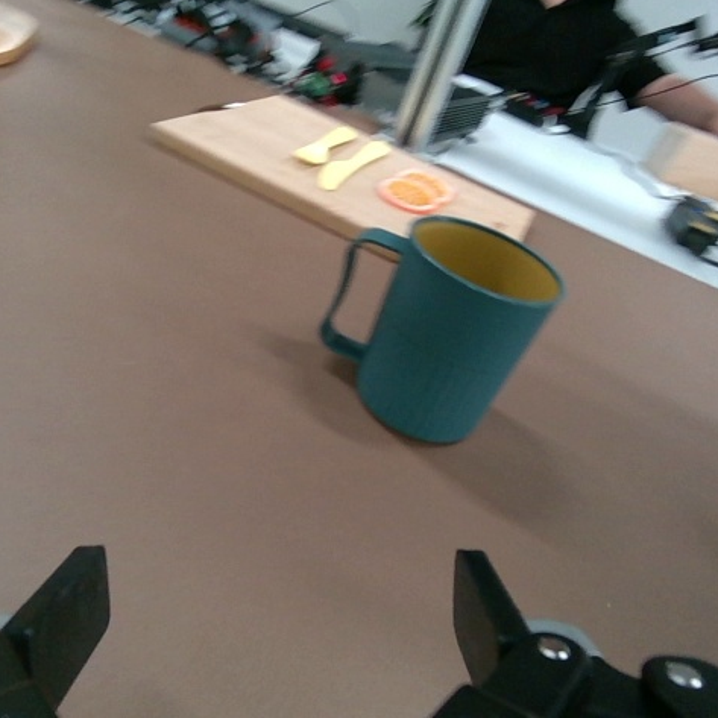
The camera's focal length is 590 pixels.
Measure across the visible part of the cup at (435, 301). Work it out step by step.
Real size ≈ 11.3 cm
Endpoints: (366, 405), (485, 227)
Apparent size = √((485 - 366)² + (405 - 227)²) = 214 px
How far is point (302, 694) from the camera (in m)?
0.198
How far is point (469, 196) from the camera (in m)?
0.614
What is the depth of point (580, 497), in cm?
32.1
